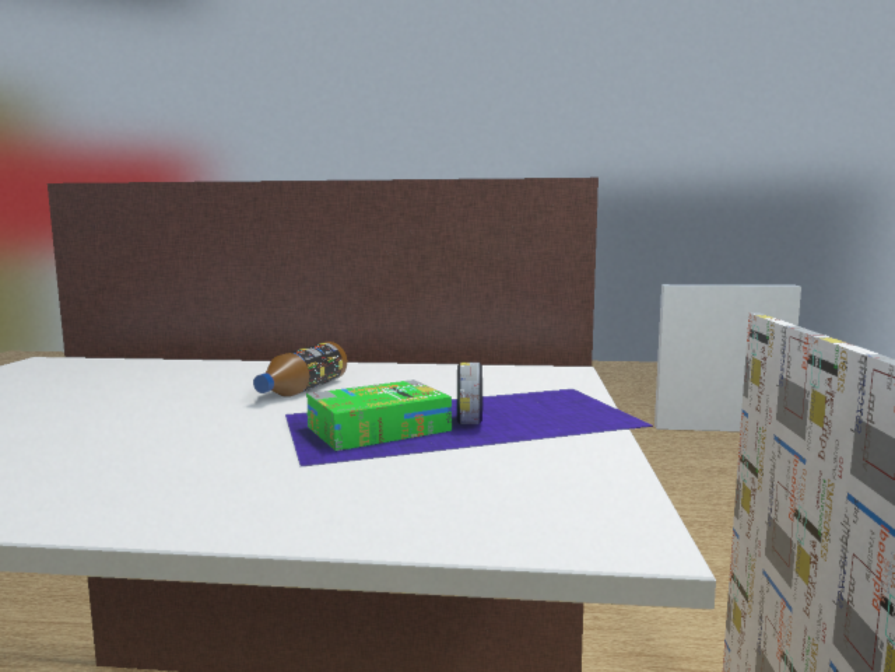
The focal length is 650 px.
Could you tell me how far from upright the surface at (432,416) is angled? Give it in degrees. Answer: About 0°
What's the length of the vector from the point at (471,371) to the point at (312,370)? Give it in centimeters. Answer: About 31.9 cm
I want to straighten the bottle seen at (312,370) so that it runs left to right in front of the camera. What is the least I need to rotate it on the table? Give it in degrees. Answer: About 67°
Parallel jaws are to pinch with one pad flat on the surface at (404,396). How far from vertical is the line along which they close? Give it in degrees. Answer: About 2°
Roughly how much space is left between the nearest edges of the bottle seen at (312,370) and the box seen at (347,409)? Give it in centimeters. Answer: About 13.7 cm
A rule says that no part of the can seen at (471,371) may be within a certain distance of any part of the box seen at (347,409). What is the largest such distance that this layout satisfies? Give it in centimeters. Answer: About 0.7 cm
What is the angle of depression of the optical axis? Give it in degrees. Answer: About 9°
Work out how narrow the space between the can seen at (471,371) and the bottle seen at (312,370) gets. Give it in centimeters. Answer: About 26.6 cm
